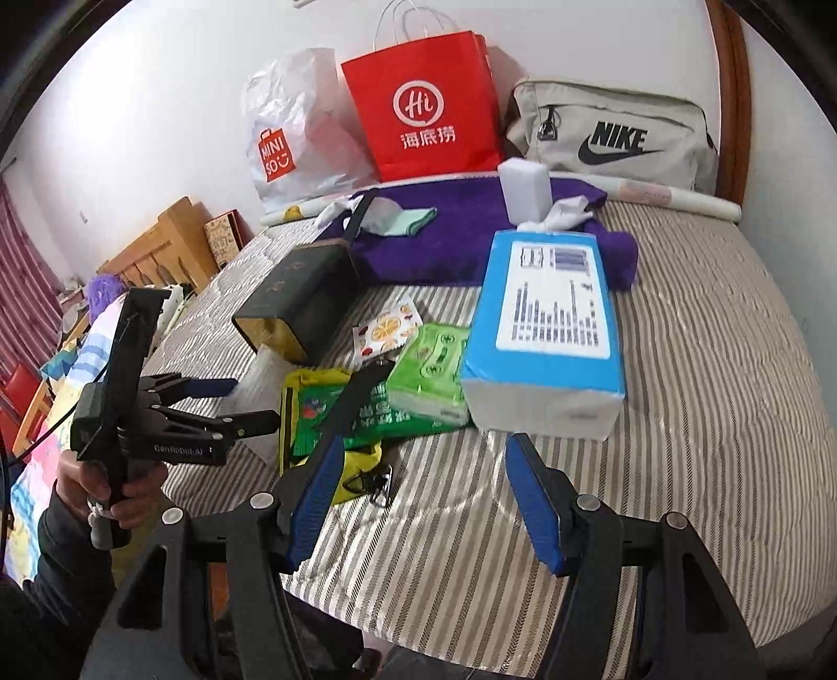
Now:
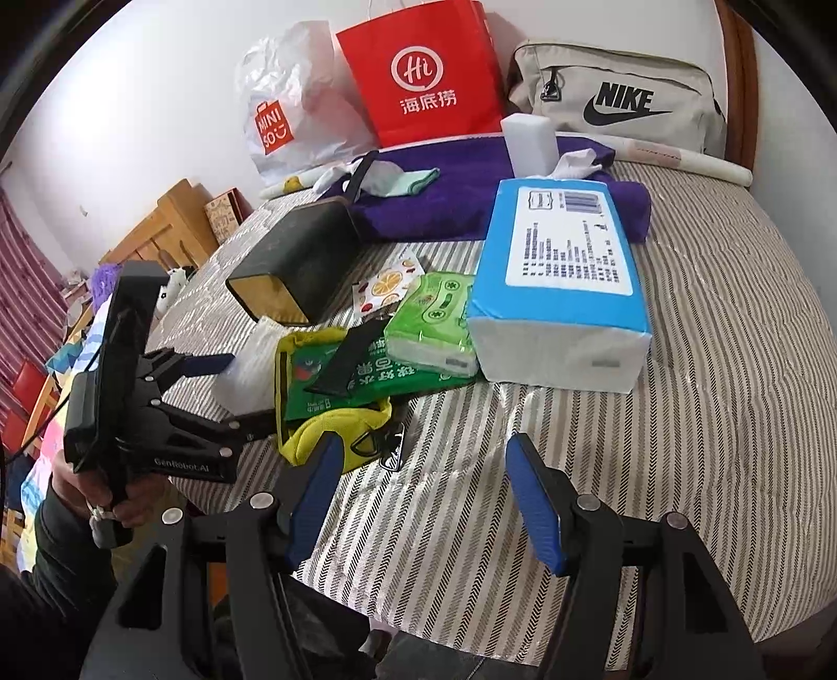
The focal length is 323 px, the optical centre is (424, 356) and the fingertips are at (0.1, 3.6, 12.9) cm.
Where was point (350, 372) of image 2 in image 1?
[353, 414]
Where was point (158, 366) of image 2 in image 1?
[162, 384]
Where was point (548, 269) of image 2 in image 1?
[535, 332]
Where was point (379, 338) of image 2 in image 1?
[380, 383]
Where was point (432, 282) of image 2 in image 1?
[429, 334]
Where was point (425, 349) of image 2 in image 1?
[422, 401]
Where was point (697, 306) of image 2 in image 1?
[676, 353]
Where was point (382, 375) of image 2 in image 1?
[381, 418]
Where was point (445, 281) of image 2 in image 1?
[441, 334]
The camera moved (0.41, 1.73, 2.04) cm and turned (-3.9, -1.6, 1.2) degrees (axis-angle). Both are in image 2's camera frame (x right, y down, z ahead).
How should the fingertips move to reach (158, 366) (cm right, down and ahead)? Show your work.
In image 1: (162, 384)
Lens distortion: too large to triangulate
Estimated depth: about 19.1 cm
Right of the camera: about -21.1 cm
Down from the camera: about 0.9 cm
Offset = (right, down, depth) - fingertips = (-21.1, 0.9, 19.1) - (0.1, 3.6, 12.9) = (-21.2, -2.7, 6.2) cm
Would closing now pinch that exact spot? no
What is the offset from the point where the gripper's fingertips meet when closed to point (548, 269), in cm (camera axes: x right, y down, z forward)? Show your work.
In image 1: (535, 332)
Lens distortion: too large to triangulate
Estimated depth: about 14.8 cm
Right of the camera: about 6.1 cm
Down from the camera: about -4.3 cm
Offset = (right, down, depth) - fingertips = (6.1, -4.3, 14.8) - (0.1, 3.6, 12.9) = (6.0, -7.9, 1.9) cm
Would closing now pinch that exact spot? no
